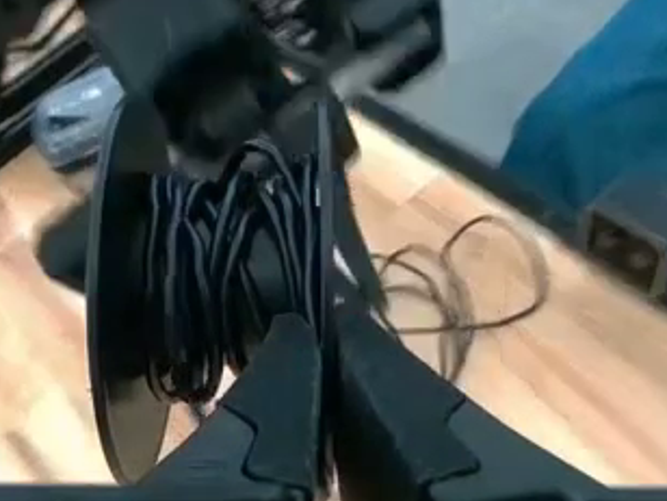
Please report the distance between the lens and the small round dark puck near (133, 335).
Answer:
Close to 11.9 centimeters.
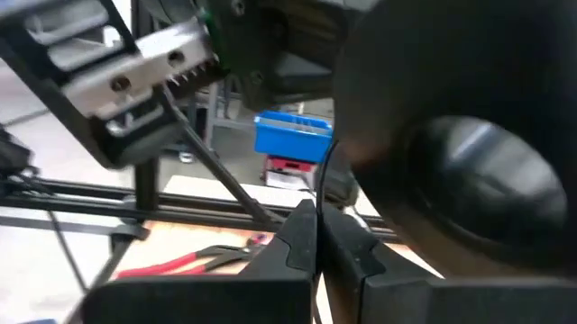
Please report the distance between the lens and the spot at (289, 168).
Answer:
Close to 212.0 centimeters.
